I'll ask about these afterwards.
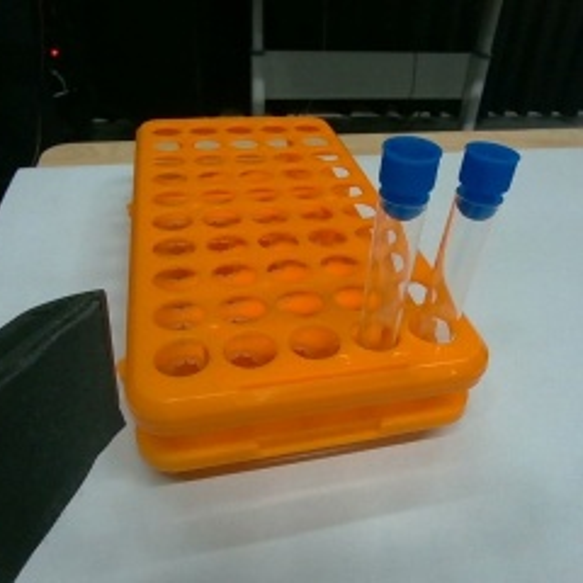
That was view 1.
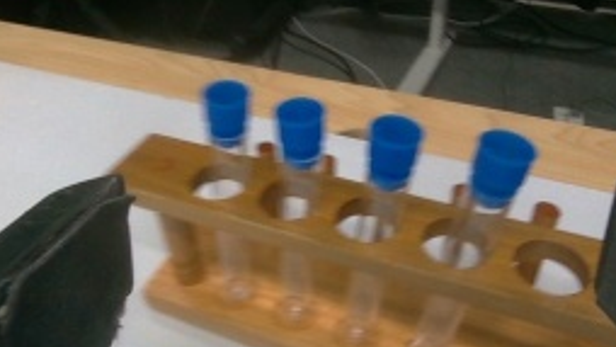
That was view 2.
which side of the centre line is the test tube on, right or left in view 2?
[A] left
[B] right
[B] right
